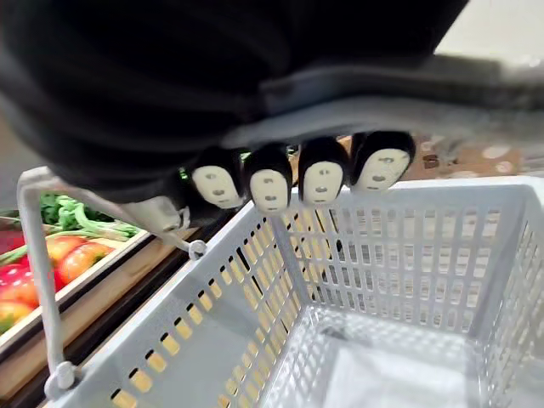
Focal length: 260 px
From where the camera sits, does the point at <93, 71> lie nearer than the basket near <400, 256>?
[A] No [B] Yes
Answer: [B]
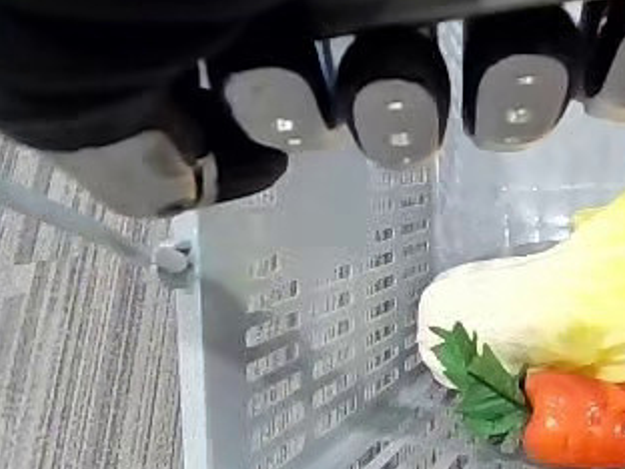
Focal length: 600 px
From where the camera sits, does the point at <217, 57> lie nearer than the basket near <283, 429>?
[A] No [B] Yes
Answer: [B]
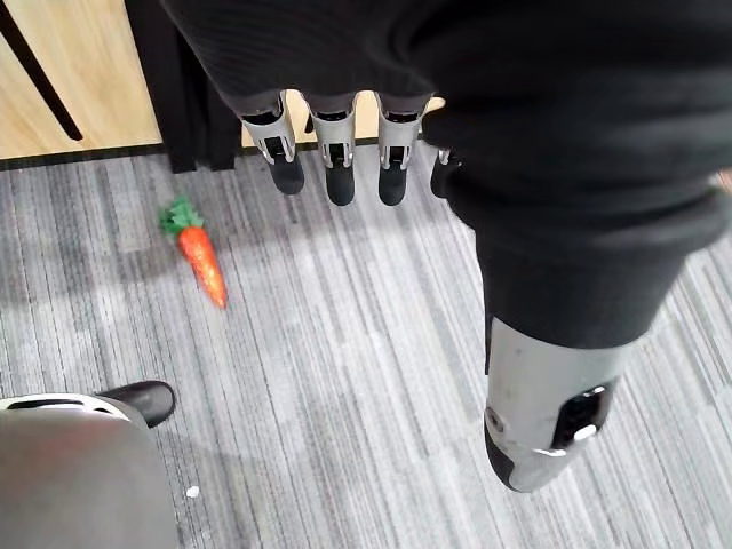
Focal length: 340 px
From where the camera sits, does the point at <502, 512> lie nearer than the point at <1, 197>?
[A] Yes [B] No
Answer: [B]
